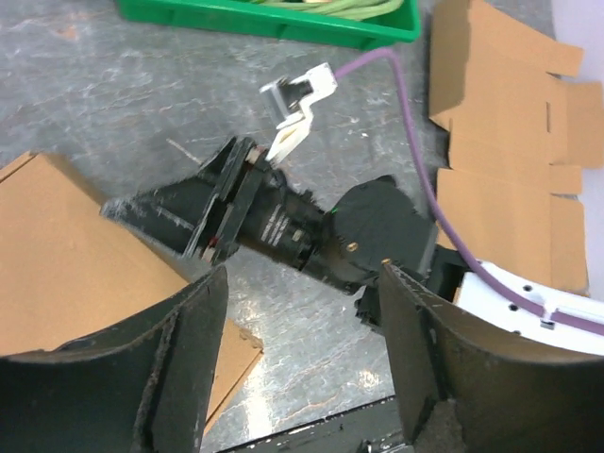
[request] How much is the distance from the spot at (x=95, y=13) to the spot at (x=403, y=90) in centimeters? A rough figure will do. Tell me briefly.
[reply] Around 39cm, point to point.
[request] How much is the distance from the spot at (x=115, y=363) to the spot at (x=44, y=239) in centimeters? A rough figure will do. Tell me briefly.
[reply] Around 28cm, point to point.
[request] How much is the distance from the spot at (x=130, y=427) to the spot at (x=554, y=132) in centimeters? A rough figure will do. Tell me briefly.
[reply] Around 84cm, point to point.
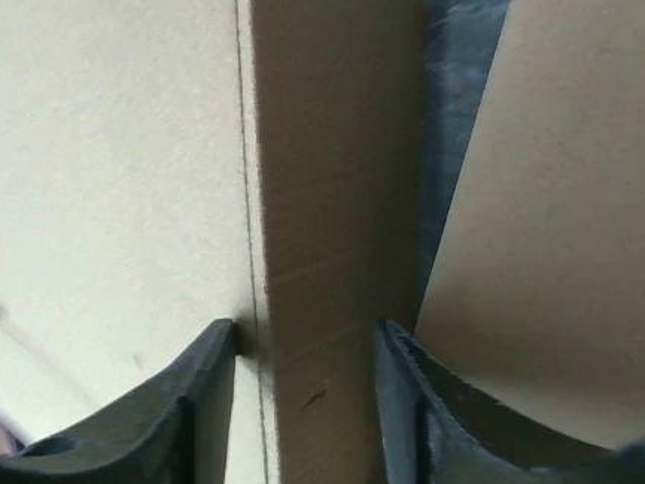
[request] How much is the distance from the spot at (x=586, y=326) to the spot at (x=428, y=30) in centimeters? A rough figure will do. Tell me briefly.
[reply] Around 9cm, point to point.
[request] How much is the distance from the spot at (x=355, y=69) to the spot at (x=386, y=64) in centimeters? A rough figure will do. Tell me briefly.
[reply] Around 1cm, point to point.
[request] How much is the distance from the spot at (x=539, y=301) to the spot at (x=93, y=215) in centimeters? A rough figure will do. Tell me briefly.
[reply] Around 15cm, point to point.
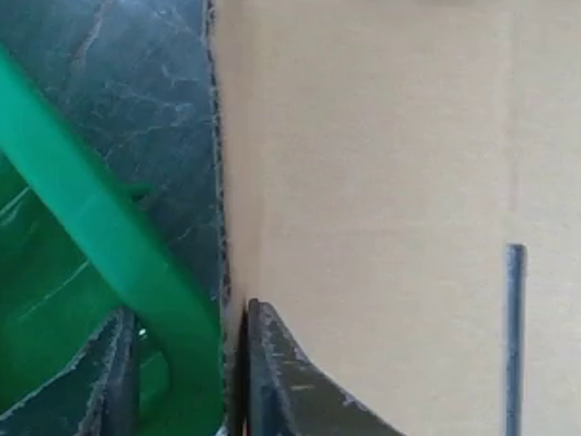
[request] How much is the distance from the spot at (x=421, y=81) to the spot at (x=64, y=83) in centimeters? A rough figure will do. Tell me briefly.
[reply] Around 9cm, point to point.
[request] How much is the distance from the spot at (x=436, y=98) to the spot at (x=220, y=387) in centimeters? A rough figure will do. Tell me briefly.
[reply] Around 10cm, point to point.
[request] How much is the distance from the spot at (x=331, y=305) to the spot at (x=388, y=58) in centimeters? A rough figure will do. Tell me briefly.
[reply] Around 6cm, point to point.
